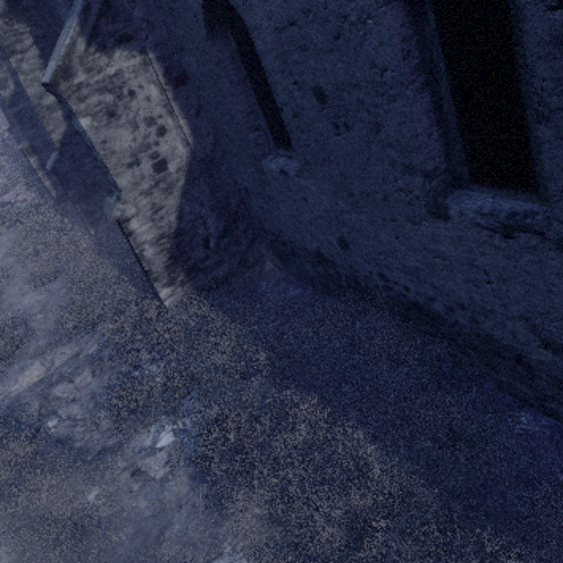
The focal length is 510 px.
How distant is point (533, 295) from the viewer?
3947mm

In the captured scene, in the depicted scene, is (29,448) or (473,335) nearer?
(473,335)

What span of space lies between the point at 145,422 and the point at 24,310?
4.90 m

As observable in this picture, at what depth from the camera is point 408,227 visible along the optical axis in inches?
185

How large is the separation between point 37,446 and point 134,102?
4640mm

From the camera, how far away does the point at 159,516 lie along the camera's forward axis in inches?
215

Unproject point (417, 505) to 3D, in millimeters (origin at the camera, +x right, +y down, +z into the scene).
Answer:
(1065, 1702, 4273)

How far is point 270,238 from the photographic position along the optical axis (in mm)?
7748

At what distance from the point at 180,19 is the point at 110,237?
19.3 feet

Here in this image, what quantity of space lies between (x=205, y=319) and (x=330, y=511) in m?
3.49

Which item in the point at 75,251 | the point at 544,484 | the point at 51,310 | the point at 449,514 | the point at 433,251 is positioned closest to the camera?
the point at 544,484

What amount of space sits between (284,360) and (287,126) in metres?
2.71

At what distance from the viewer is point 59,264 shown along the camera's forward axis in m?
11.3

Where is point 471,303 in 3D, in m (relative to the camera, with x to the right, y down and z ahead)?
(1.71, 0.17, 4.65)

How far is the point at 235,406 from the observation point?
20.0 feet

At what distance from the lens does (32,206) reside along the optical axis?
1662 centimetres

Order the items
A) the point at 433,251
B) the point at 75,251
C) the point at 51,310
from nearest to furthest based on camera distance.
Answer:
1. the point at 433,251
2. the point at 51,310
3. the point at 75,251

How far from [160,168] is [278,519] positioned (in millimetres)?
4536

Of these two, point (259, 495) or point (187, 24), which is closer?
point (259, 495)

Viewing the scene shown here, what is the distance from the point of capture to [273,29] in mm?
4442

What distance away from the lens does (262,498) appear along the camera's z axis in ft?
15.8

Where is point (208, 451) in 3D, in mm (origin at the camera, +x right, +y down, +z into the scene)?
(-787, 1770, 5791)
